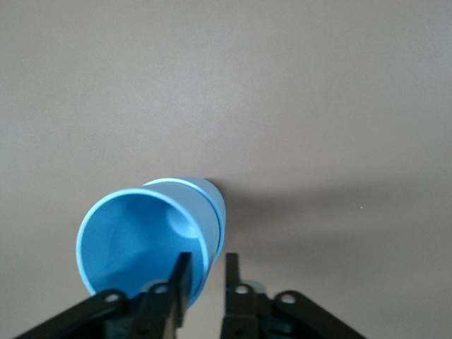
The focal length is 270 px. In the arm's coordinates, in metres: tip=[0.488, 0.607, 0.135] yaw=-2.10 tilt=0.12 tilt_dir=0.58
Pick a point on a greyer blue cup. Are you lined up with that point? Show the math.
Greyer blue cup: pixel (134, 234)
Where the gripper would land: (209, 270)
Offset right in the picture ≈ -0.062 m
Offset up in the picture ≈ 0.010 m
Picture right, in the arm's axes = (cos(yaw), sin(yaw)) = (cos(-2.10), sin(-2.10)) = (-0.505, -0.863)
Picture up, in the arm's axes = (-sin(yaw), cos(yaw)) = (0.863, -0.505)
Move = offset right × picture right + offset up × picture up = -0.062 × (-0.505, -0.863) + 0.010 × (0.863, -0.505) = (0.040, 0.048) m
Goal = tip + move = (0.488, 0.607) + (0.040, 0.048) = (0.528, 0.655) m
Distance to move = √(0.040² + 0.048²) = 0.062 m
Lined up (within 0.02 m)? 0.062 ≥ 0.02, so no
